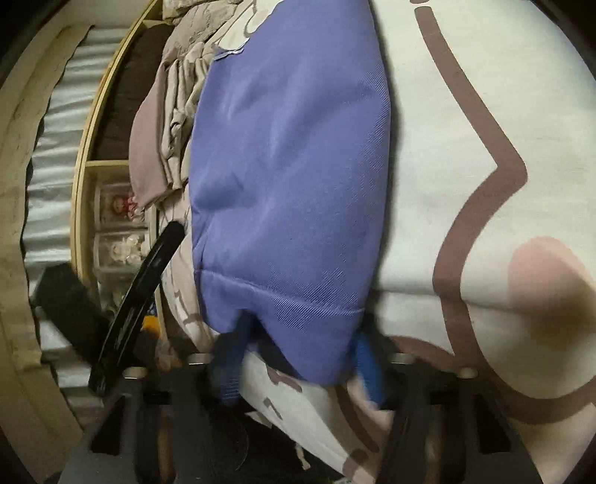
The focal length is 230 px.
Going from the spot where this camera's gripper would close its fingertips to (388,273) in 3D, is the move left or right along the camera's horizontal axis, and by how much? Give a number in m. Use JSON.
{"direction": "right", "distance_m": 0.039}

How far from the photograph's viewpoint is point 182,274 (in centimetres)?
34.4

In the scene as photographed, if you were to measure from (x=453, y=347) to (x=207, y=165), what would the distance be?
0.23 meters

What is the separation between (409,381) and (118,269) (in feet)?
2.58

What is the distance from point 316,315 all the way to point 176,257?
371mm

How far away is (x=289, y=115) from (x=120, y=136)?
2.383ft

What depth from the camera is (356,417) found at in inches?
4.17

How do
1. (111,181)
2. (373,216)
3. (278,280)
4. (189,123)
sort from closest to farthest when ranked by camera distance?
1. (373,216)
2. (278,280)
3. (189,123)
4. (111,181)

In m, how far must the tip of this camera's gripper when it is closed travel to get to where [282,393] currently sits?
0.09

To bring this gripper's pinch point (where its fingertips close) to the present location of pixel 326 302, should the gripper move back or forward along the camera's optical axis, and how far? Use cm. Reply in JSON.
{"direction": "back", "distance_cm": 3.1}

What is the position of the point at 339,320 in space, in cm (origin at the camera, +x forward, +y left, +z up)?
(9.6, -1.8, -2.9)

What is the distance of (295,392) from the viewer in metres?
0.15

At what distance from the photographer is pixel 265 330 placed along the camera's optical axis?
12.4 cm

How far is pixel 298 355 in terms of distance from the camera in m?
0.11

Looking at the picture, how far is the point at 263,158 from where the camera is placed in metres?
0.14

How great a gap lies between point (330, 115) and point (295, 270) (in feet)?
0.26

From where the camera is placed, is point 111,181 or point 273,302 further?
point 111,181

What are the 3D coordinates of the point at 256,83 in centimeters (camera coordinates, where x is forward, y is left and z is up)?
(14.6, 3.5, 14.0)

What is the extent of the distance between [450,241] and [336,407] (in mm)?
115

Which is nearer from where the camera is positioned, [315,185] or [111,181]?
[315,185]

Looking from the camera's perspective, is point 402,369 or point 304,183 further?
point 304,183

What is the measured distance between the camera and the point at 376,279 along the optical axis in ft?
0.34

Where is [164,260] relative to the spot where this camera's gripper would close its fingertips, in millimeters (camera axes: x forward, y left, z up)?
(16, 99, 33)

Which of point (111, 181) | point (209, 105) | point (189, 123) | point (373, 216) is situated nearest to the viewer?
point (373, 216)

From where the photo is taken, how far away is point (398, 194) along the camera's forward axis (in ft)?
0.30

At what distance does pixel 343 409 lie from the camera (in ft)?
0.37

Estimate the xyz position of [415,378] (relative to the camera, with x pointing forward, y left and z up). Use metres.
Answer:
(0.065, -0.041, -0.044)
